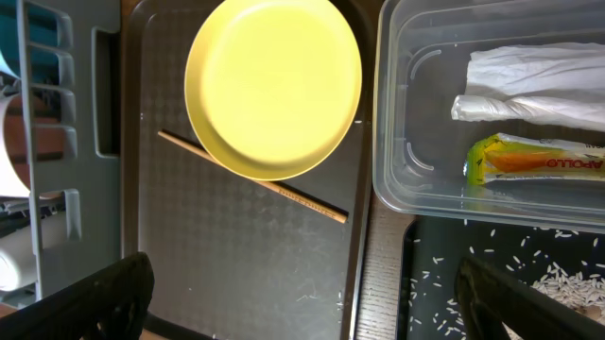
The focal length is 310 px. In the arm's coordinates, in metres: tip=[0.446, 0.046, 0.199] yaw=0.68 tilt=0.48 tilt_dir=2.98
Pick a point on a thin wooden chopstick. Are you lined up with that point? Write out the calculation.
Thin wooden chopstick: at (271, 185)
Where the gripper would land: (372, 190)
Error right in the image ≈ -0.103 m
Error up in the image ≈ 0.000 m
Image right, in the arm's axes = (cos(yaw), sin(yaw)) = (cos(0.68), sin(0.68)) = (0.778, 0.629)
Image up, in the arm's axes = (-sin(yaw), cos(yaw)) = (-0.629, 0.778)
Move = error right × image right + error up × image up = -0.103 × (0.778, 0.629) + 0.000 × (-0.629, 0.778) = (-0.080, -0.065) m
Goal = tip + move = (0.446, 0.046) + (-0.080, -0.065) = (0.366, -0.019) m
Length of the move = √((-0.080)² + (-0.065)²) = 0.103 m
Lined up (within 0.02 m)? 0.103 ≥ 0.02, so no
